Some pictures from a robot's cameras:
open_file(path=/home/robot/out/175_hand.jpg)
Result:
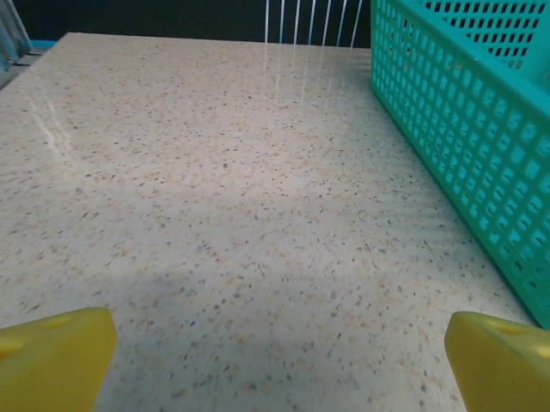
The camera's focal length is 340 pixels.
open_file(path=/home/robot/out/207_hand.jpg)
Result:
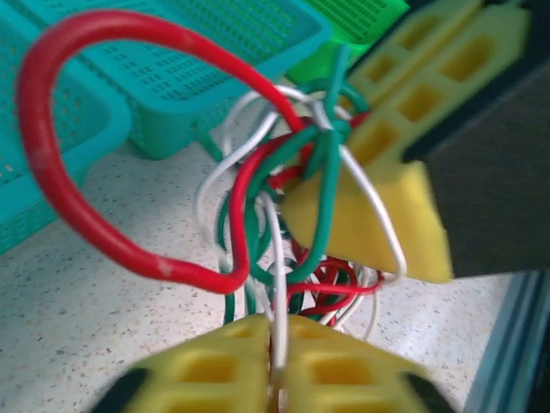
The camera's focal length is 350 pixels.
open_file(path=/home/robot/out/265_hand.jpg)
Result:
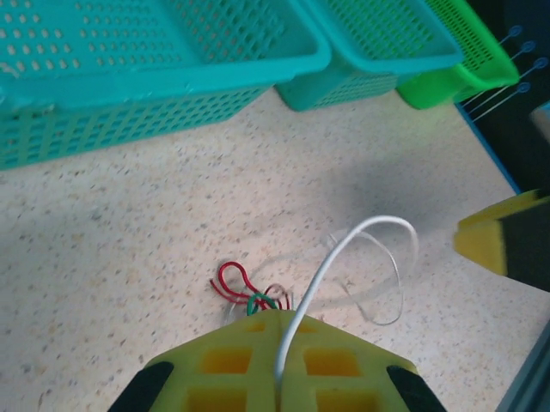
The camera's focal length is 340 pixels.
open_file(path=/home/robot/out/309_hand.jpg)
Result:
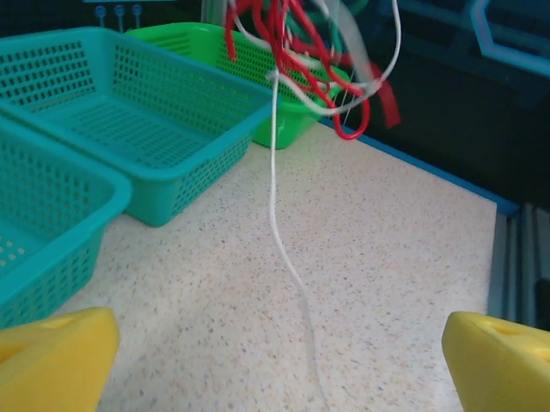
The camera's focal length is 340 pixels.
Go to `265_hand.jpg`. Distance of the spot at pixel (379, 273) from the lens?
Around 12.6in

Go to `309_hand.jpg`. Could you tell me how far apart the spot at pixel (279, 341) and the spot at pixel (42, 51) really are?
Around 19.9in

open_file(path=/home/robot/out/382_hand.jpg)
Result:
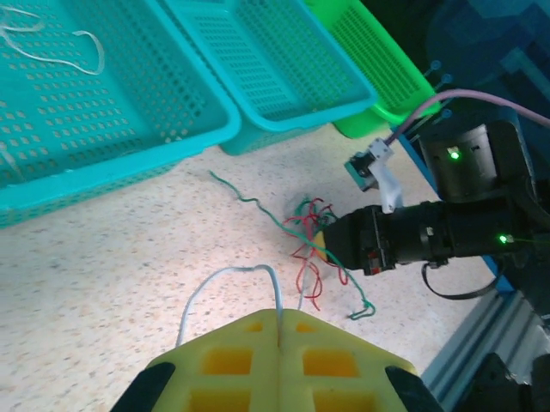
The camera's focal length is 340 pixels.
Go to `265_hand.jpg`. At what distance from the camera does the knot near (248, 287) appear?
Around 9.7in

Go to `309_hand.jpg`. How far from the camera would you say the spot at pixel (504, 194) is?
Around 23.9in

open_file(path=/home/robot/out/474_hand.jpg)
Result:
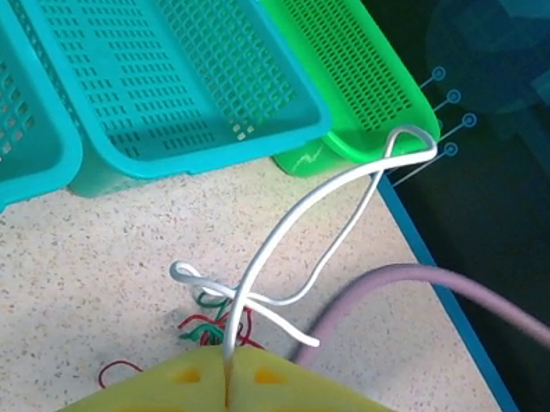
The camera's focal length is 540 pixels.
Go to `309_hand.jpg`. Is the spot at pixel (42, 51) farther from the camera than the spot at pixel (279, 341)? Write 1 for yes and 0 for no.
1

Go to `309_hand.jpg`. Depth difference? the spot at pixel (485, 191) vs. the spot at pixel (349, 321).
Around 10.9in

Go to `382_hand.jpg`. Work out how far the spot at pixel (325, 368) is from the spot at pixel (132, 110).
Around 15.2in

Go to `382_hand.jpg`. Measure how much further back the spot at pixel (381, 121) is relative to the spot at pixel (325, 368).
Around 18.6in

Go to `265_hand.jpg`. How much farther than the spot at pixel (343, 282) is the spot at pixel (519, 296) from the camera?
Around 5.5in

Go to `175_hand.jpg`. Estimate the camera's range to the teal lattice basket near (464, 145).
Around 7.9in

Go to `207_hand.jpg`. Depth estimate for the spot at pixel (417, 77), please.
Around 2.9in

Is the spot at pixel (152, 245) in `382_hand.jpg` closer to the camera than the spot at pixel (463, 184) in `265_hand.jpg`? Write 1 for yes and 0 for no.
1

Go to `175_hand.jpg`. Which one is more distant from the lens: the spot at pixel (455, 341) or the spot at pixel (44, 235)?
The spot at pixel (44, 235)

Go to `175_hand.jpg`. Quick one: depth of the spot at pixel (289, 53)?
Around 16.0in

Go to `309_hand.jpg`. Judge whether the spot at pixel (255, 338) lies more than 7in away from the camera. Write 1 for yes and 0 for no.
1

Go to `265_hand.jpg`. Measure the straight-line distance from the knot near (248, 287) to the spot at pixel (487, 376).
Around 10.6in

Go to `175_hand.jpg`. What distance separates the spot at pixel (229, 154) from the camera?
Around 10.5in

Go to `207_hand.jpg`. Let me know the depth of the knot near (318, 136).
Around 2.9in

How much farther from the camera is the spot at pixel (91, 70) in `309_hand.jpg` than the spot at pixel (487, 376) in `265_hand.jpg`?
8.3in

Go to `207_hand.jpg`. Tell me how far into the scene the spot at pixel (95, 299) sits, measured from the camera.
Around 10.0in

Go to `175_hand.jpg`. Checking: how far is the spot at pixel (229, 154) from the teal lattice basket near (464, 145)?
Around 6.5in

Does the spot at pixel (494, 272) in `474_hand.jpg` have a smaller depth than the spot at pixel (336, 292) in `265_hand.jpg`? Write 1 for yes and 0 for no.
0

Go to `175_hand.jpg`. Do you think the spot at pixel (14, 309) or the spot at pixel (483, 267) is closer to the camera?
The spot at pixel (14, 309)

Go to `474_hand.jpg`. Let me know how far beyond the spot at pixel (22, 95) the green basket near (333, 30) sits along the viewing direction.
Around 17.5in

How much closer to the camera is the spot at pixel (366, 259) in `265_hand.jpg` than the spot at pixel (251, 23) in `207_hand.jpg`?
4.2in

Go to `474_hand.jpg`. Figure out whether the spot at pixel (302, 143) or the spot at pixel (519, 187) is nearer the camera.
The spot at pixel (302, 143)

